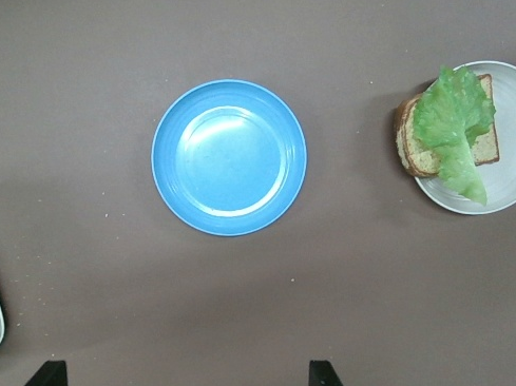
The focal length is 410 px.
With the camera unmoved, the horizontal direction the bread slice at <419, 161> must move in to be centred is left.
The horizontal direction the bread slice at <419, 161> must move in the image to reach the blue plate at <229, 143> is left.
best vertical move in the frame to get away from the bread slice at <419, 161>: down
